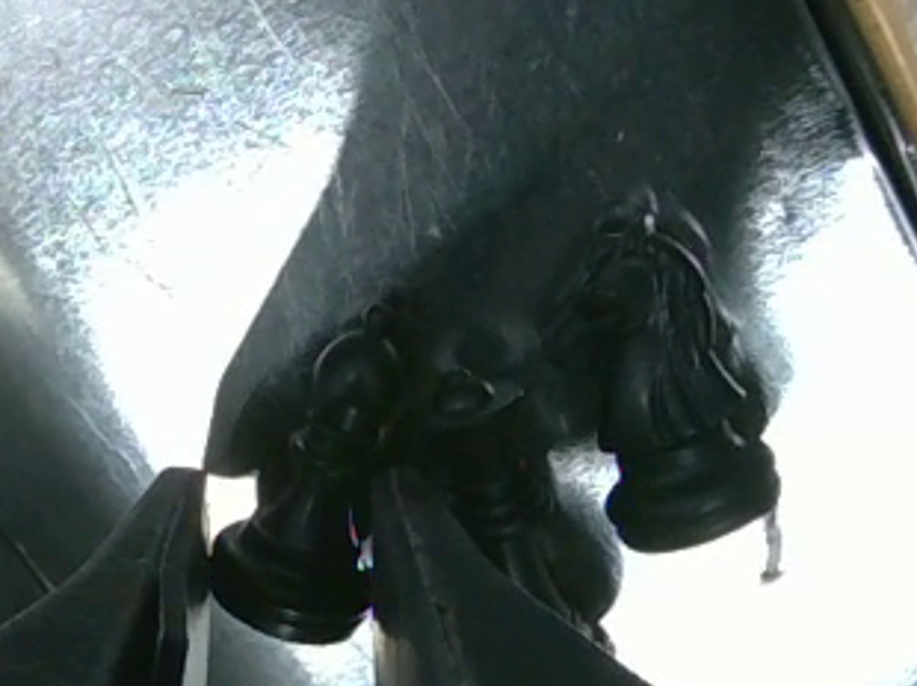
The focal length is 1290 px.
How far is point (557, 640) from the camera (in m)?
0.093
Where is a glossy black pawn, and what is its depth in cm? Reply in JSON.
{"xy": [285, 557], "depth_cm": 13.6}
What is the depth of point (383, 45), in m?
0.129
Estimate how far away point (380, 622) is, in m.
0.121
